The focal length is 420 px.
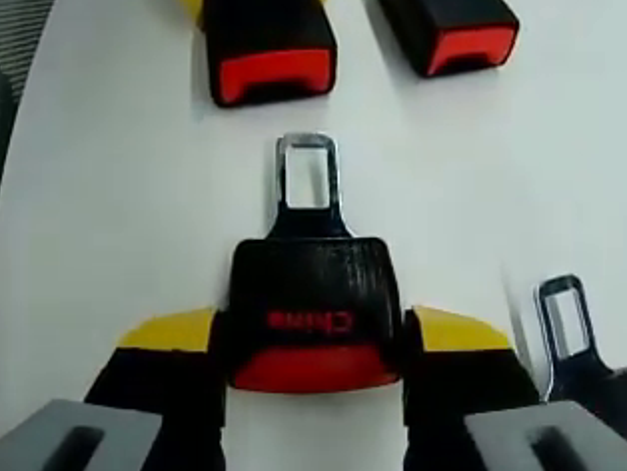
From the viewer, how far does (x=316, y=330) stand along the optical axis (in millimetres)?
114

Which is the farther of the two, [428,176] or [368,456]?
[428,176]

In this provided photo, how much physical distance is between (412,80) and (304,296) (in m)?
0.118

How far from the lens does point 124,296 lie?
14.1 cm

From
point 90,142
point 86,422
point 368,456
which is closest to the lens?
point 86,422

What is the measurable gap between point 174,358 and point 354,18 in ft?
0.590

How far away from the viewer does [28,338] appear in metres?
0.130

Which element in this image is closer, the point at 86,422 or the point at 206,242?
the point at 86,422

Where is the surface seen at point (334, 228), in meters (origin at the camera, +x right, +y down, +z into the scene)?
(0.007, -0.002, 0.149)

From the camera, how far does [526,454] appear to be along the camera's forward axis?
5.7cm

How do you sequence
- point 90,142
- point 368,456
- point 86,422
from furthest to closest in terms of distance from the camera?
point 90,142 > point 368,456 > point 86,422

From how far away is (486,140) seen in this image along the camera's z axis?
0.177 meters

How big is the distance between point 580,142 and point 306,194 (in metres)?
0.144

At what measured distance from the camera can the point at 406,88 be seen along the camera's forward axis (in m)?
0.182

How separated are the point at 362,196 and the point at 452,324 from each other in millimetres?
72

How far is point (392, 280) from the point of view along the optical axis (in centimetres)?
12.8

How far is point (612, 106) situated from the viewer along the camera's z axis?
0.193 meters

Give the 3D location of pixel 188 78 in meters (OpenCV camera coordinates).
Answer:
(-0.057, -0.069, 0.176)

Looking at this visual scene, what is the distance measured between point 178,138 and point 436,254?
11.2 centimetres

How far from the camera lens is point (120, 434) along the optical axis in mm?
61

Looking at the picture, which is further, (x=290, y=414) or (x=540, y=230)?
(x=540, y=230)

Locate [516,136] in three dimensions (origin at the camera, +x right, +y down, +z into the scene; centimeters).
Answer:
(9.6, -4.2, 18.0)

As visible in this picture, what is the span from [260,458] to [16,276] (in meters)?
0.112
